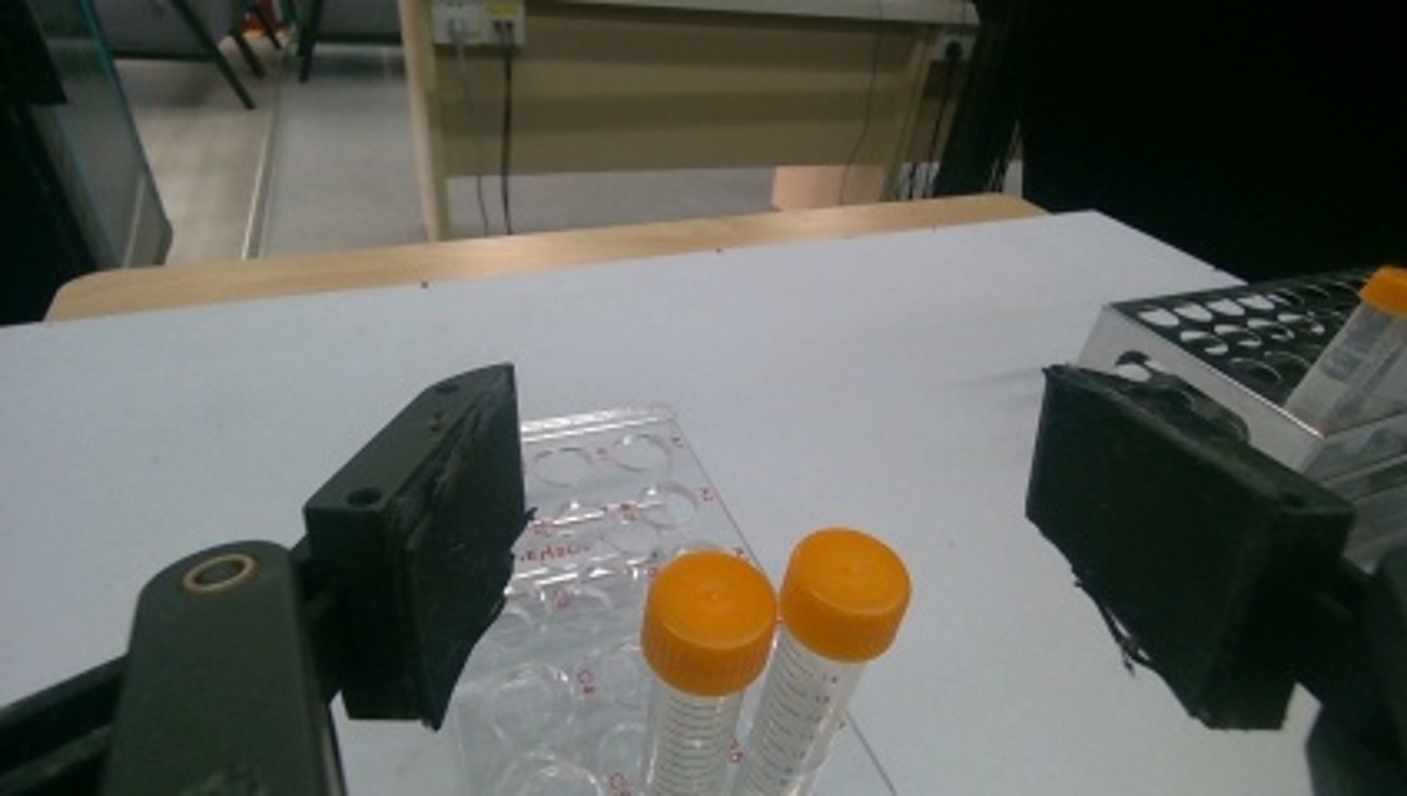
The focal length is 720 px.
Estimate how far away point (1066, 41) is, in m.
1.367
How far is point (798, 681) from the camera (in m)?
0.128
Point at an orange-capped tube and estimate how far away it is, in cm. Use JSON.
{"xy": [711, 605], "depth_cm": 11.3}
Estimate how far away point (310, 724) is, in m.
0.047
